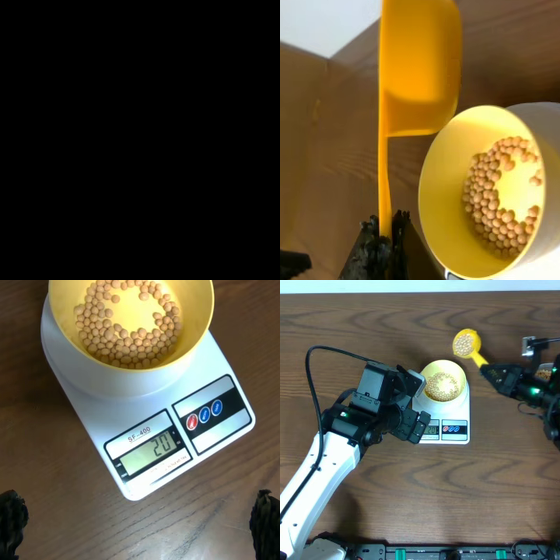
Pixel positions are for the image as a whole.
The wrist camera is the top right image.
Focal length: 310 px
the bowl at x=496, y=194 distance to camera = 255 millimeters
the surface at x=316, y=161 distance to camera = 820 millimeters
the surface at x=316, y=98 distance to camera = 942 millimeters
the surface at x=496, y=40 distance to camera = 361 millimeters
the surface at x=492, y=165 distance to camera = 261 millimeters
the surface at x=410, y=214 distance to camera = 418 millimeters
